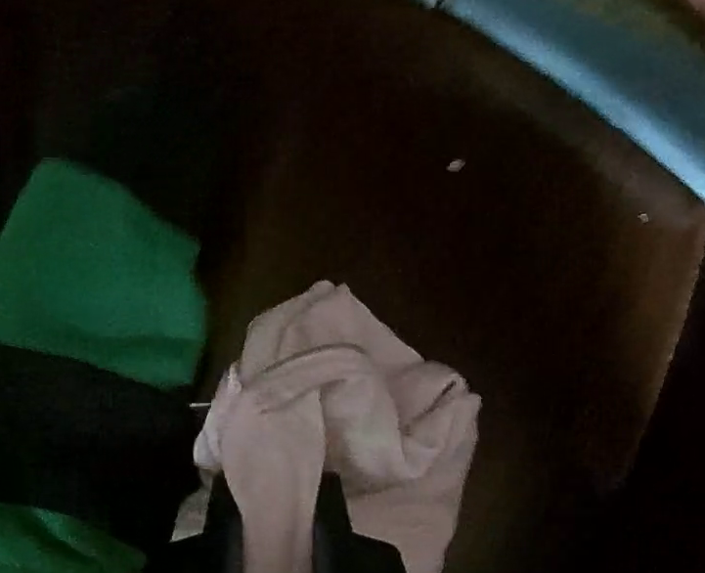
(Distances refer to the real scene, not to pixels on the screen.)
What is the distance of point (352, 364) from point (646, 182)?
14.5cm

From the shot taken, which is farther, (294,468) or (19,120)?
(19,120)

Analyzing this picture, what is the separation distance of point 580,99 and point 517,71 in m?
0.024

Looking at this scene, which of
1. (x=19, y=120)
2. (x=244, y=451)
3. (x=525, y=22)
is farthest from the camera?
(x=525, y=22)

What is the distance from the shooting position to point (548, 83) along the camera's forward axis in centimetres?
19.9

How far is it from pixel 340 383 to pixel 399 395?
14mm

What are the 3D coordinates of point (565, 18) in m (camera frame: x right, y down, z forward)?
(0.067, -0.082, 0.163)

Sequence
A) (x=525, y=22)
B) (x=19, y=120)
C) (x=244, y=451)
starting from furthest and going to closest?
(x=525, y=22) → (x=19, y=120) → (x=244, y=451)

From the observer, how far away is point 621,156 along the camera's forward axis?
19.4 cm

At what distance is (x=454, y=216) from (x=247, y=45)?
84 mm

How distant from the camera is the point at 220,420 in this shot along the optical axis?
4.01 inches

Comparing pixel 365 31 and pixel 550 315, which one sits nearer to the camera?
pixel 550 315

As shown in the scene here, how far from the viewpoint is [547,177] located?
0.601 ft

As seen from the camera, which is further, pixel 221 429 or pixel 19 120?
pixel 19 120

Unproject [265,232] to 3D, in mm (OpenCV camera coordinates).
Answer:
(-23, -14, 157)

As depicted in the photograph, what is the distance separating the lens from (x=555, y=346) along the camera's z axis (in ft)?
0.534

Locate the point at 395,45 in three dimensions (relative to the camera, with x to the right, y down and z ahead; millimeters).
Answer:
(16, -81, 190)

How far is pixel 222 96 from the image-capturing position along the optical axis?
17.0cm

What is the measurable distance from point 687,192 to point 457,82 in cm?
9.4

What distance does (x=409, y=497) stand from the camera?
10.9cm

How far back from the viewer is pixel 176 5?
0.181 meters

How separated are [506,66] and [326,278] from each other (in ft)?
0.348

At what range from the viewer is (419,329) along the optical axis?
0.156m
